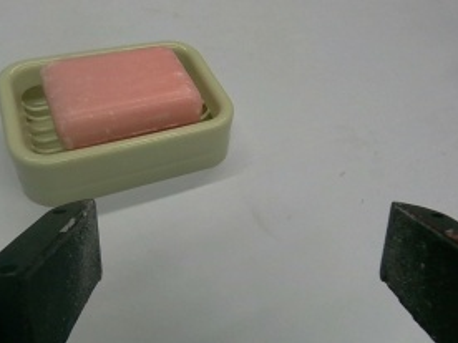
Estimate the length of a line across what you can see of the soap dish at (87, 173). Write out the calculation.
Actual size ≈ 12.0 cm
Endpoints: (5, 140), (227, 95)
Size in the image = √((227 − 5)² + (140 − 95)²) = 227 px
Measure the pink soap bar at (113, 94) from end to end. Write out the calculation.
Actual size ≈ 7.4 cm
Endpoints: (51, 107), (191, 79)
Size in the image = √((191 − 51)² + (107 − 79)²) = 143 px
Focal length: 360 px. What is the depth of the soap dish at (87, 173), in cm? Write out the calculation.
Distance from the camera = focal length × actual size / size in the image = 360 × 12.0 / 227 = 19.0 cm
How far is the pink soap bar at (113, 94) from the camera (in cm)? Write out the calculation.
Distance from the camera = focal length × actual size / size in the image = 360 × 7.4 / 143 = 18.6 cm
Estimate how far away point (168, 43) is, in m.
0.235
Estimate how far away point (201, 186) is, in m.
0.214
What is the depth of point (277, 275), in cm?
18.8
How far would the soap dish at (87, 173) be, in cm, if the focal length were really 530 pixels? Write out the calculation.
Distance from the camera = focal length × actual size / size in the image = 530 × 12.0 / 227 = 28.0 cm
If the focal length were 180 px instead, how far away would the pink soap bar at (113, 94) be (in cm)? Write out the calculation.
Distance from the camera = focal length × actual size / size in the image = 180 × 7.4 / 143 = 9.3 cm
